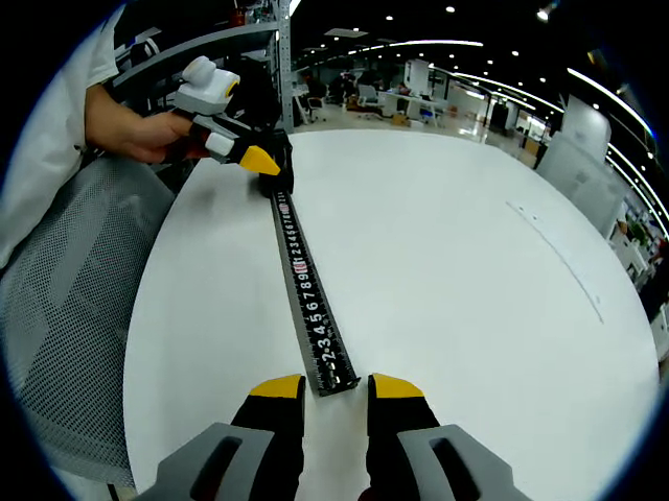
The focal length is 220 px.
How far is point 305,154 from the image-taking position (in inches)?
16.60

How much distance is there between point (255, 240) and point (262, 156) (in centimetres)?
9.7

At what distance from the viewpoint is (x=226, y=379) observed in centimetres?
12.3

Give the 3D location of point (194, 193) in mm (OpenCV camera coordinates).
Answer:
(-255, -126, 323)

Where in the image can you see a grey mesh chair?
[72, 313]

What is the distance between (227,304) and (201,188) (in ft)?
0.96

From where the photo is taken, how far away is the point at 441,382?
4.86 inches

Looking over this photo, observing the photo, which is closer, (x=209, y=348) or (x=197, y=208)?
(x=209, y=348)

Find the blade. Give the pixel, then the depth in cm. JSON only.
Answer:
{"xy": [302, 283], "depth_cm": 17.6}

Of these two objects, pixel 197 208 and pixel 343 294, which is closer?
pixel 343 294

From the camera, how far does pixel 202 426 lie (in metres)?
0.10

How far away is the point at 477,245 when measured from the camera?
0.692 feet

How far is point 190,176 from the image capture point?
1.264 feet

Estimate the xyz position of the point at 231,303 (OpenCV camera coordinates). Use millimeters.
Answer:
(-86, 32, 163)

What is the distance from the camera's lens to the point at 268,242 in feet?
0.72

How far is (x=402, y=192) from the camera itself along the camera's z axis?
301 mm

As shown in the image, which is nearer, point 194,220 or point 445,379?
point 445,379

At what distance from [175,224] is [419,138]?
67.1 cm

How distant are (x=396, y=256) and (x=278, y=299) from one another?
0.11 meters
